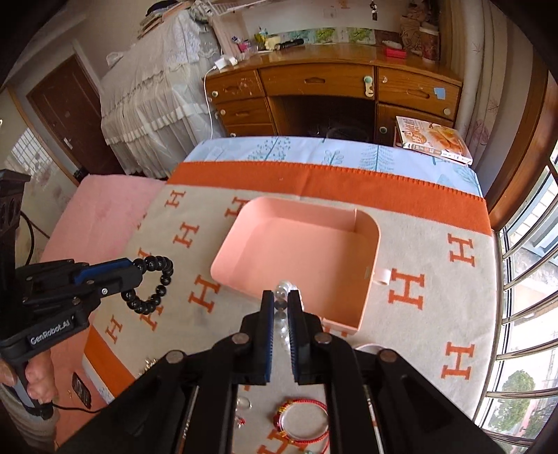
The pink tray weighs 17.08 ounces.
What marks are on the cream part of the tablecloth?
Orange H-like shapes

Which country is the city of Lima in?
Lima is in Peru.

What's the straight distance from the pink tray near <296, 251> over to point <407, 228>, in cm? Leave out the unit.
15.7

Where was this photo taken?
It was taken in a room in a home, over a cloth-covered table near a window.

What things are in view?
A pink tray, several bracelets, a patterned cloth, a wooden desk, a book or box on the table, and a black gripper are in view.

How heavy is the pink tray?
17.08 ounces

